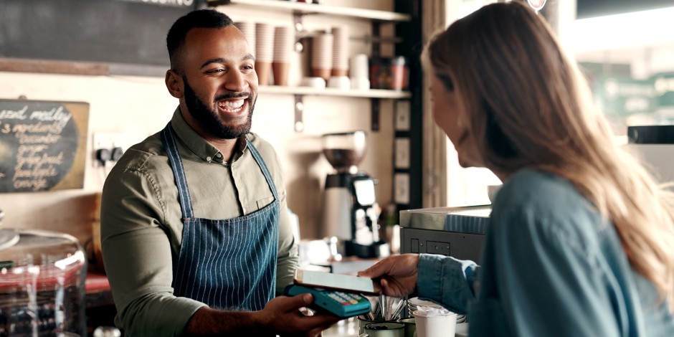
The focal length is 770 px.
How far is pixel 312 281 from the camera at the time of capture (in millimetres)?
1545

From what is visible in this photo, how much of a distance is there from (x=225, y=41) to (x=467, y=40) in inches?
41.8

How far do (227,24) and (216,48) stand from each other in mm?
95

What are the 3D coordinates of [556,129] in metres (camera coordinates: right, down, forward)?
(0.30, -0.05, 1.06)

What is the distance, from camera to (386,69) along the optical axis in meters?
4.45

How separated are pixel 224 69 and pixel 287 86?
2.01 m

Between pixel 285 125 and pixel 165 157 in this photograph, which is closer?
pixel 165 157

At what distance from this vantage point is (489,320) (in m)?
1.03

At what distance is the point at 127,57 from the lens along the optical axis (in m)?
3.57

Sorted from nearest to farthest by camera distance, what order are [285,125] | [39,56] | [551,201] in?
[551,201] → [39,56] → [285,125]

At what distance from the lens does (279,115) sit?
4184 mm

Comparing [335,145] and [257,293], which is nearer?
[257,293]

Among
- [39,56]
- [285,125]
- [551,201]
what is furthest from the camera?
[285,125]

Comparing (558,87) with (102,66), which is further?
(102,66)

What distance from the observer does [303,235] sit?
14.2ft

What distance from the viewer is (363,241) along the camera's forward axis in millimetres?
4168

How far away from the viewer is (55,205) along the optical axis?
3445 millimetres

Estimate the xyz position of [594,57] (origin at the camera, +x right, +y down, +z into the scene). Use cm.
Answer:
(220, -96, 657)

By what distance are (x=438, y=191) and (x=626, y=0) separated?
1.43 m

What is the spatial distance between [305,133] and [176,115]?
7.38 ft

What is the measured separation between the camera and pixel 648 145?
85.0 inches

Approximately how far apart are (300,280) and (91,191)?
7.50 ft

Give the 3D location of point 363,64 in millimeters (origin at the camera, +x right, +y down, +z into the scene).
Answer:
(153, -591, 4375)
